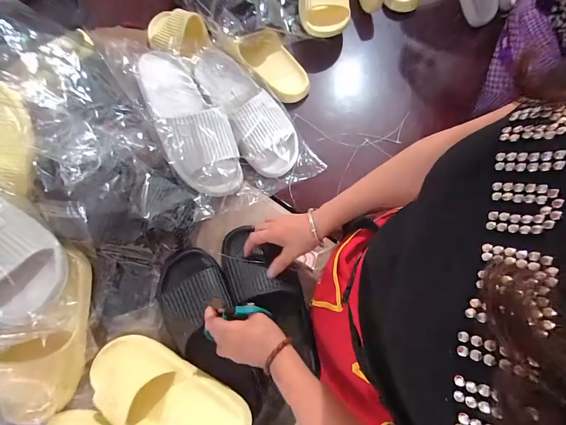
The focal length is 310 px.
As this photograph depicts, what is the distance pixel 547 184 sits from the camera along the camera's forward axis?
0.545 feet

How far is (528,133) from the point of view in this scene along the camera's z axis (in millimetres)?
180

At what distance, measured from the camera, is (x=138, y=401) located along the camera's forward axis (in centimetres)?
41.6

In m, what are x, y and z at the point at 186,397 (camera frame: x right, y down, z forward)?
(-0.135, 0.256, 0.435)

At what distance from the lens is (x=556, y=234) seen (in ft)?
0.52

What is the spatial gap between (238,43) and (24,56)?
13.02 inches

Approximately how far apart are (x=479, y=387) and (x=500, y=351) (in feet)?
0.06

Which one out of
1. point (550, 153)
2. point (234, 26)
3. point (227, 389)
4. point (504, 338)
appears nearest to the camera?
point (504, 338)

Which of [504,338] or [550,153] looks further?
[550,153]

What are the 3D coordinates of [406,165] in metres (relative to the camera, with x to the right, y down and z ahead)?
(0.154, -0.059, 0.392)

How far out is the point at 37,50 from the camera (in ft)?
1.44

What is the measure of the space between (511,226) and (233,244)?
0.43 metres

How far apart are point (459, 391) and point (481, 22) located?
795 mm

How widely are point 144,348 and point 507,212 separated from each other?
0.48 metres

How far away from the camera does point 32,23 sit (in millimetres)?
472

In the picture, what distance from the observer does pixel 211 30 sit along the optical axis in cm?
58.8

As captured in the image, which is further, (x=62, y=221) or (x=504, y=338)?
(x=62, y=221)

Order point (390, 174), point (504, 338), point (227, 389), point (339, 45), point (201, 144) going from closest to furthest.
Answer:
1. point (504, 338)
2. point (390, 174)
3. point (227, 389)
4. point (201, 144)
5. point (339, 45)

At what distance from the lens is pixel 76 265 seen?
45.0 centimetres

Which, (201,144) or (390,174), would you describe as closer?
(390,174)

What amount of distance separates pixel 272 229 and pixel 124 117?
11.83 inches

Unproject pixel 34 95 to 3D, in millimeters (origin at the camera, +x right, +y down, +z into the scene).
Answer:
(-338, -159, 424)

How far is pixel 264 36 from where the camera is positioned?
0.59m
